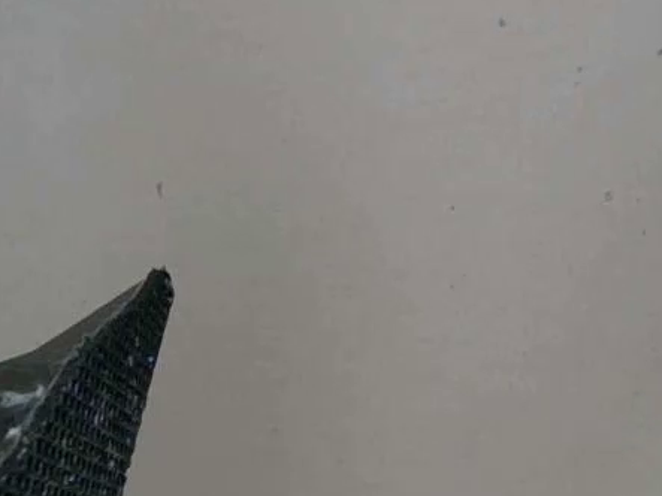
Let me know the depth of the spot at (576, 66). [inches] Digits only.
19.1
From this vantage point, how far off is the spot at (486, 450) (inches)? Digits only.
22.2
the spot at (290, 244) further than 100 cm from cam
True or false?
False.
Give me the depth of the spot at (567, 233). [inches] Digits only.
20.2
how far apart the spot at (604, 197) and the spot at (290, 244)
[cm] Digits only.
23.2
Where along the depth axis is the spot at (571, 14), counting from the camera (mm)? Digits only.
479
